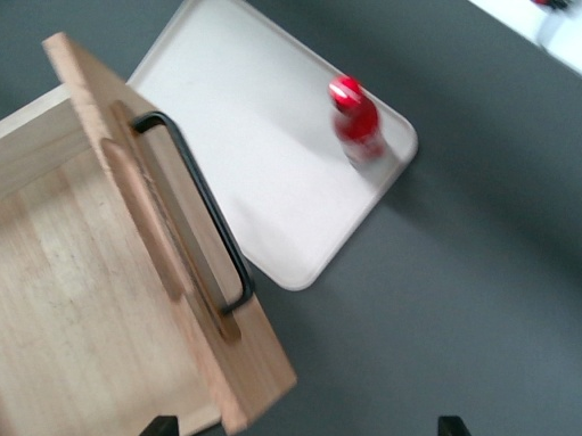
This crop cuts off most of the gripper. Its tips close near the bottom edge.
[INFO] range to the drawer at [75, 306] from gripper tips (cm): 30.2
